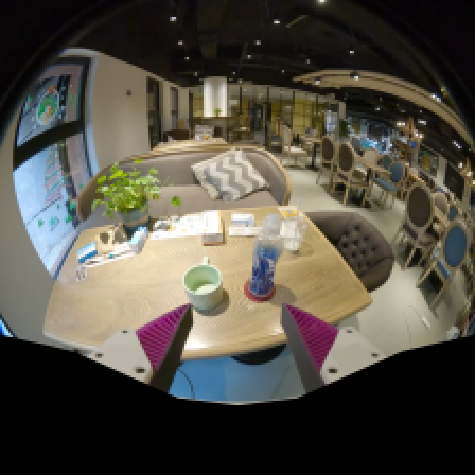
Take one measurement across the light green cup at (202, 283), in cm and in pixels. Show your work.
Real size ~ 11.8 cm
Edges: (191, 267), (216, 304)
Size in pixels = sqrt((216 - 191)**2 + (304 - 267)**2) = 45 px
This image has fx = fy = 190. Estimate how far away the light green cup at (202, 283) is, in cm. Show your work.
Depth = focal length * real size / size in pixels = 190 * 11.8 / 45 = 49.8 cm
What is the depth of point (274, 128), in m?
5.600
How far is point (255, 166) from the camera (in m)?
1.547
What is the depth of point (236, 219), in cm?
77.1
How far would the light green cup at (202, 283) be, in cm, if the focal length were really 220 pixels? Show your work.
Depth = focal length * real size / size in pixels = 220 * 11.8 / 45 = 57.7 cm
